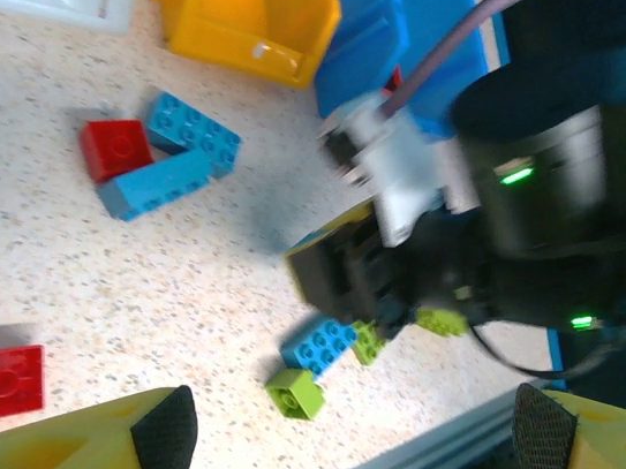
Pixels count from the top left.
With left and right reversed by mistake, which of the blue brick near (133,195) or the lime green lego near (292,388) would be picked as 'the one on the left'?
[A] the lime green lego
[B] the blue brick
A
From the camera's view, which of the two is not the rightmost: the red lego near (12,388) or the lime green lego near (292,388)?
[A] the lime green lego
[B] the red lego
B
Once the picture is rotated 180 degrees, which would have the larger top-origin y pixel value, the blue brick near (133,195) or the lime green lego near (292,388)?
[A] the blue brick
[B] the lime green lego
A
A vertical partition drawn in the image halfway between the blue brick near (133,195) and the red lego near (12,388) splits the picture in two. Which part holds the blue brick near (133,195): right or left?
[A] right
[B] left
A
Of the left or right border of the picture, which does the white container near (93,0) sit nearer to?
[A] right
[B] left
B
